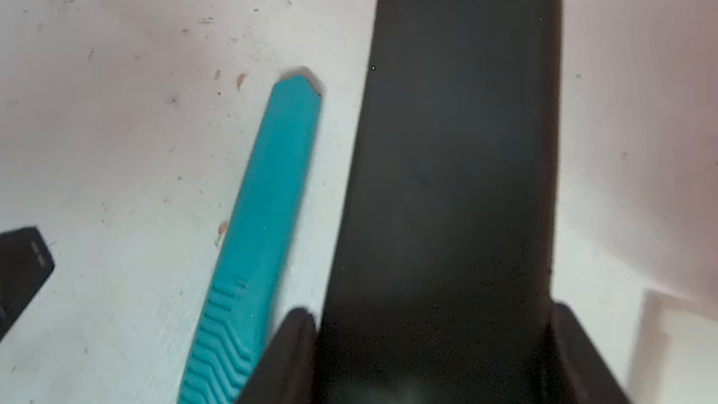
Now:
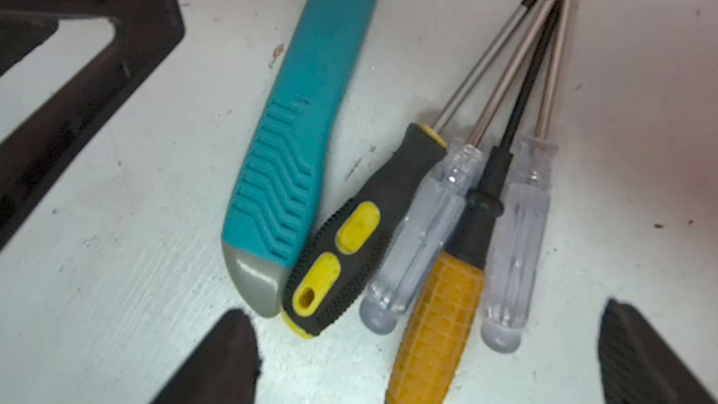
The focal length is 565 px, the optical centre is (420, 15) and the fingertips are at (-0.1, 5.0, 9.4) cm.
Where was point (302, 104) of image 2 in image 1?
[239, 288]
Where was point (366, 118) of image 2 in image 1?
[307, 289]
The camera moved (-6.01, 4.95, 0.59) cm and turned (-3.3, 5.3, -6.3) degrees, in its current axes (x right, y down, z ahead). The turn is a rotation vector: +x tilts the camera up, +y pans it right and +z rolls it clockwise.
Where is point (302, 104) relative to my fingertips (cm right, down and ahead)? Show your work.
Match in image 1: (239, 288)
Lens distortion: small
Without the rotation = (239, 288) rotated by (3.3, -5.3, 6.3) degrees = (157, 234)
Parallax in x = 157 - 302 = -145 px
Pixels from centre = 157 - 420 = -263 px
Depth = (focal length * move right - pixels from centre * move ahead) / parallax = (565 * (-6.01) - (-263) * 0.59) / (-145) = (-3395.65 - (-155.17)) / (-145) = -3240.48 / (-145) = 22.3 cm
Right of the camera: about -4.7 cm
Down from the camera: about 3.3 cm
From the fingertips = (right, down, depth) - fingertips = (-4.7, 3.3, 22.3) - (-0.1, 5.0, 9.4) = (-4.6, -1.7, 12.9) cm
If I closed now, would that point be between the fingertips? no
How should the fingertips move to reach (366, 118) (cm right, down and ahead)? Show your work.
Match in image 1: (307, 289)
Lens distortion: small
Without the rotation = (307, 289) rotated by (3.3, -5.3, 6.3) degrees = (227, 239)
Parallax in x = 227 - 366 = -139 px
Pixels from centre = 227 - 420 = -193 px
Depth = (focal length * move right - pixels from centre * move ahead) / parallax = (565 * (-6.01) - (-193) * 0.59) / (-139) = (-3395.65 - (-113.87)) / (-139) = -3281.78 / (-139) = 23.6 cm
Right of the camera: about -2.3 cm
Down from the camera: about 4.0 cm
From the fingertips = (right, down, depth) - fingertips = (-2.3, 4.0, 23.6) - (-0.1, 5.0, 9.4) = (-2.2, -1.0, 14.2) cm
If I closed now, would that point be between the fingertips? no
